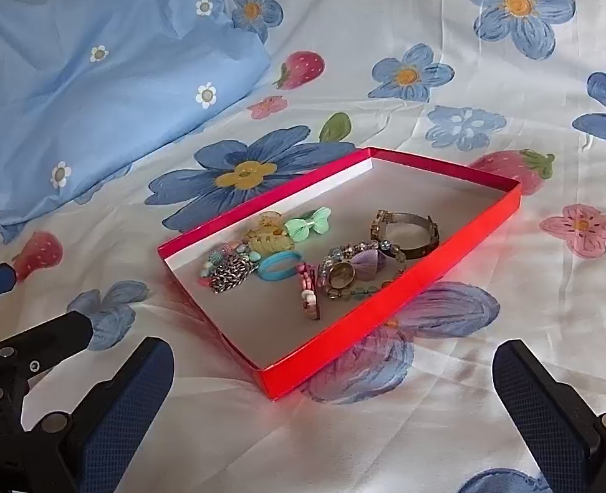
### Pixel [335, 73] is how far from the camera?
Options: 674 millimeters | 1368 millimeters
674 millimeters

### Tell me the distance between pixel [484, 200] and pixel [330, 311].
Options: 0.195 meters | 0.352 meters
0.195 meters

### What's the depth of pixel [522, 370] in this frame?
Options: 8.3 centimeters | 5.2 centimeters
8.3 centimeters

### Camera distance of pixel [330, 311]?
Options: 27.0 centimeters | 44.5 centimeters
27.0 centimeters

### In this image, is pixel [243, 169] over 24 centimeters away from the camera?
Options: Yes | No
Yes

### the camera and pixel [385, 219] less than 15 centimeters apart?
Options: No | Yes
No

